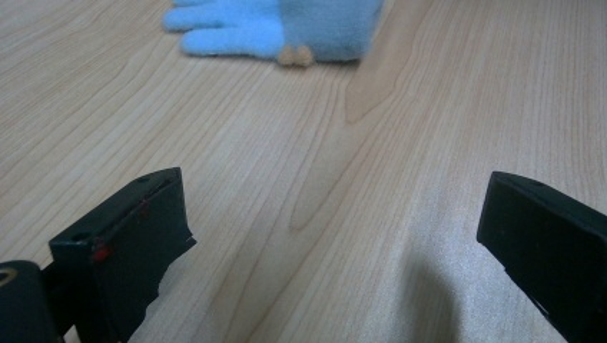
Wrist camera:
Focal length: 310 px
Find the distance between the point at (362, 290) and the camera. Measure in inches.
Its depth is about 4.2in.
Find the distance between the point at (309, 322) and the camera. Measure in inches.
Its depth is about 4.0in.
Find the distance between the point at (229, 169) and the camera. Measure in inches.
Its depth is about 5.3in.
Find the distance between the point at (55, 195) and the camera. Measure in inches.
Its depth is about 5.1in.
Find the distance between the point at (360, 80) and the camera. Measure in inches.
Its depth is about 6.4in.
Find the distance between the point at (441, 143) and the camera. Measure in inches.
Its depth is about 5.5in.
